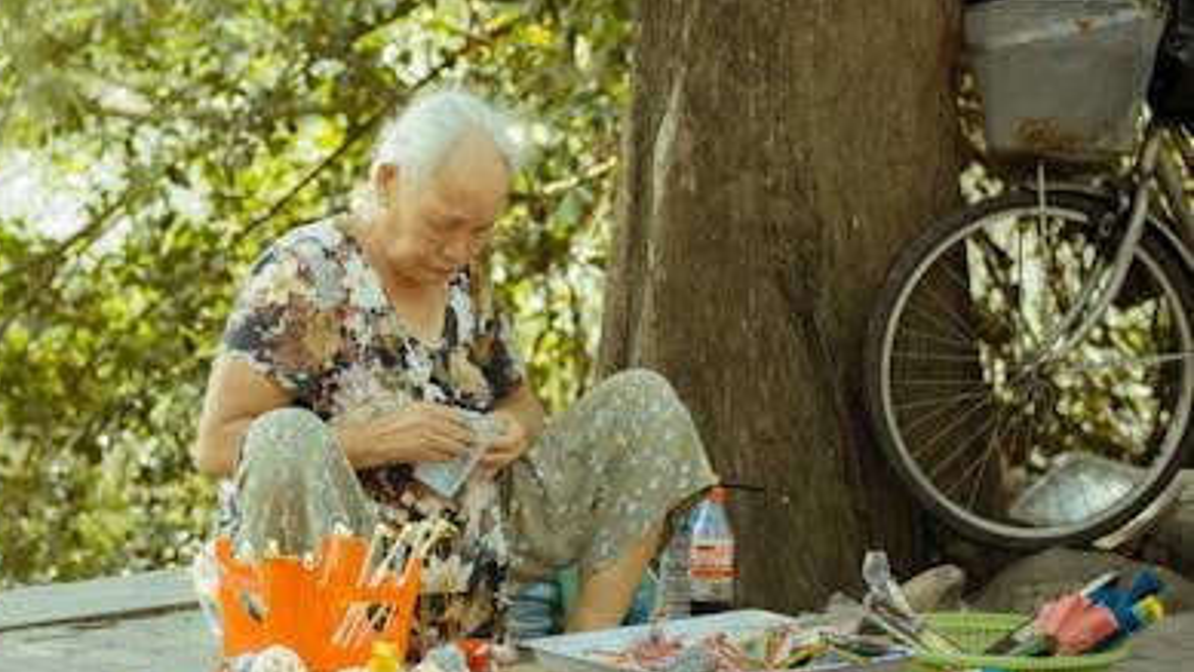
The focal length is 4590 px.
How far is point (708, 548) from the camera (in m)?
7.804
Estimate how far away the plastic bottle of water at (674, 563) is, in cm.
799.6
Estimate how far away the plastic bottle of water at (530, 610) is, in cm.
812.0
